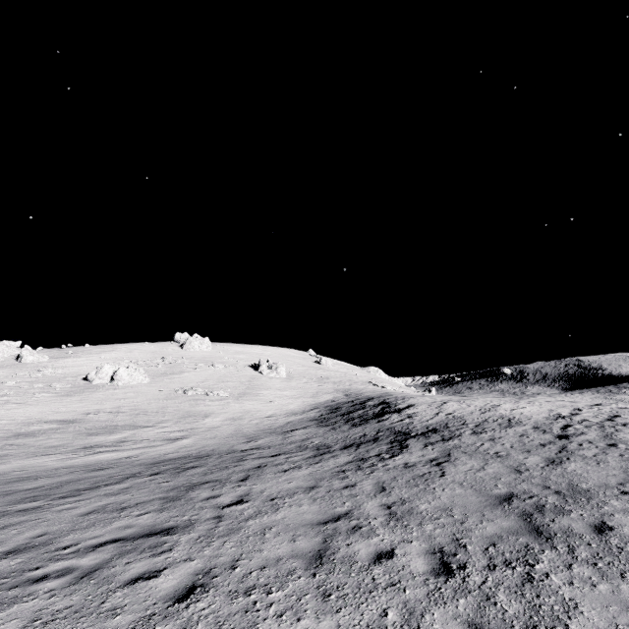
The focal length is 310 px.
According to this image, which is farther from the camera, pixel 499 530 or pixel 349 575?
pixel 499 530

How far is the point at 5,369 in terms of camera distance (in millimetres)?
45812

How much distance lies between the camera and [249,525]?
7238mm

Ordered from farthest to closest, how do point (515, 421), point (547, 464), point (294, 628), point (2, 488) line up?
point (515, 421)
point (2, 488)
point (547, 464)
point (294, 628)

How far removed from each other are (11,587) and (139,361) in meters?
55.7

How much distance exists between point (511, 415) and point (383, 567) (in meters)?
16.7

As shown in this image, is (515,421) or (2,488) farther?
(515,421)

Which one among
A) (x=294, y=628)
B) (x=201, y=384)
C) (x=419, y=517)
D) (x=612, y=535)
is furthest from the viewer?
(x=201, y=384)

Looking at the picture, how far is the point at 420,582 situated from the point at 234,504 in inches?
218

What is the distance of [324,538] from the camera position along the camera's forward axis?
21.0 feet

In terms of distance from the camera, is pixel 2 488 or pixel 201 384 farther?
pixel 201 384

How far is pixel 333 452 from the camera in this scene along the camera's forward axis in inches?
571

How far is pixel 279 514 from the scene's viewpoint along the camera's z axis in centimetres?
775

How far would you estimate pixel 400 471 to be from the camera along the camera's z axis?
34.8 feet

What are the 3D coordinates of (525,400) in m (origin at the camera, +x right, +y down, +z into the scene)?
(17.29, 7.05, 25.80)

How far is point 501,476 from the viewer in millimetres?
9117

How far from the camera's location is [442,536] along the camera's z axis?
614 cm

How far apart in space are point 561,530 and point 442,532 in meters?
2.14

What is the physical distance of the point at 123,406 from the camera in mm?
32625

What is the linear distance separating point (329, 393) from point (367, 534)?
4184cm

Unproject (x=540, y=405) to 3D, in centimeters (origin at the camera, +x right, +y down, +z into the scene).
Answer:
(1545, 623, 2155)

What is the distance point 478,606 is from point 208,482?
30.6ft

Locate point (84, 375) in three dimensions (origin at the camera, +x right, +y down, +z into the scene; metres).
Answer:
(-32.63, 8.70, 44.53)
